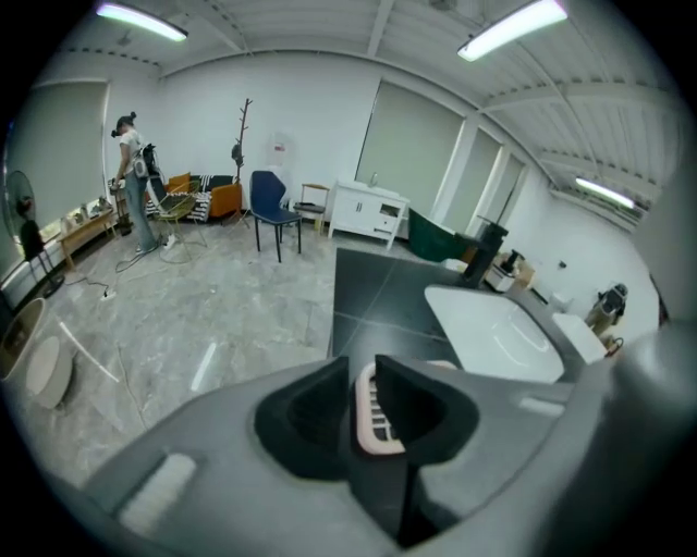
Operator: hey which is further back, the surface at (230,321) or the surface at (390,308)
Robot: surface at (230,321)
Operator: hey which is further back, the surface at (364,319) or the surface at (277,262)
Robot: surface at (277,262)
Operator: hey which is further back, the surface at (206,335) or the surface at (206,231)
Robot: surface at (206,231)
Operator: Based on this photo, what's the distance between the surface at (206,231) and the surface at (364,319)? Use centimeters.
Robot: 258
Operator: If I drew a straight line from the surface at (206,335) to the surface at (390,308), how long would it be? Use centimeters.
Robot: 114
